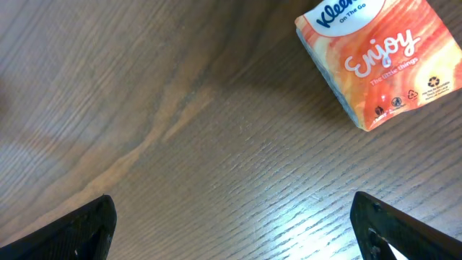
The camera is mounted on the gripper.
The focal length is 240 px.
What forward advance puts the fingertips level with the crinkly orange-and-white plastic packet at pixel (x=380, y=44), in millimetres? 46 mm
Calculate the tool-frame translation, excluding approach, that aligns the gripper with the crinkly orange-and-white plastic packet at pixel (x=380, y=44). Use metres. right: 0.072 m, then up: 0.062 m
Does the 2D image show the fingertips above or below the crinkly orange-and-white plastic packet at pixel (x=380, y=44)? below
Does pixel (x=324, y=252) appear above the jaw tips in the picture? no
